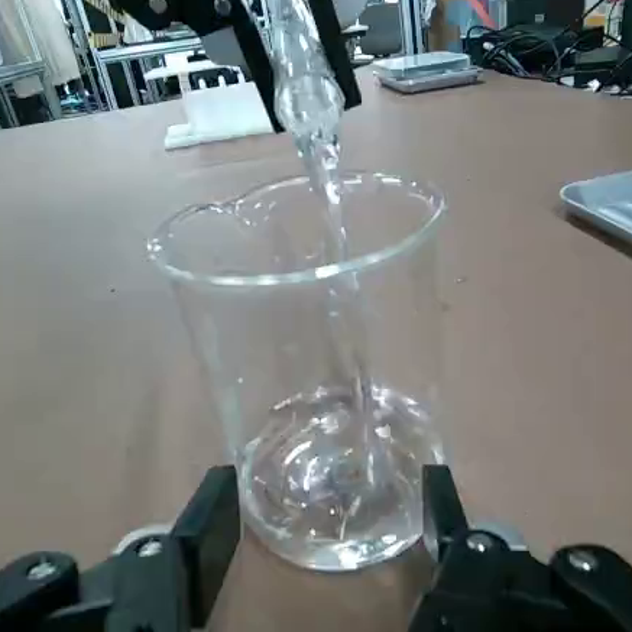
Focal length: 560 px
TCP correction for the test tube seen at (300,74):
1 cm left, then 12 cm up
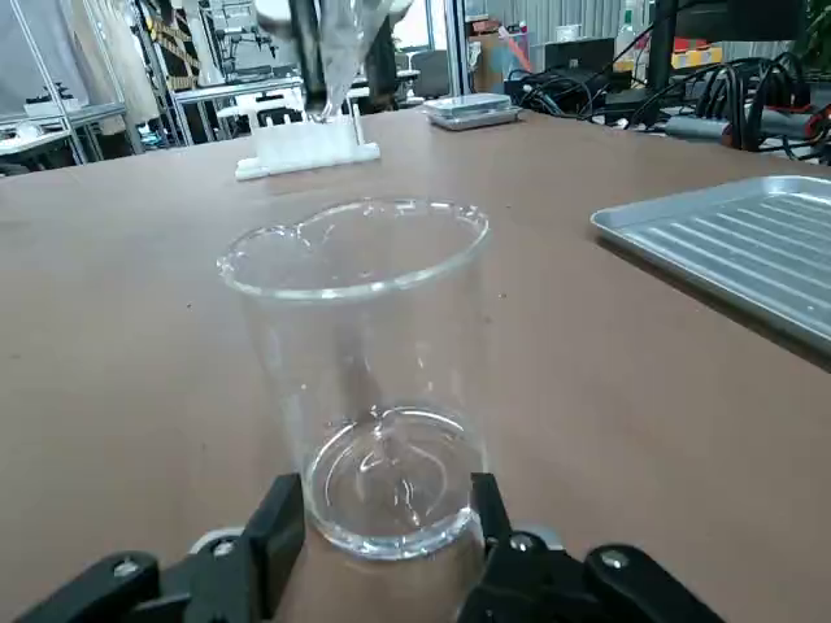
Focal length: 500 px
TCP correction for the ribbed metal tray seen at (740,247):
22 cm right, then 8 cm up
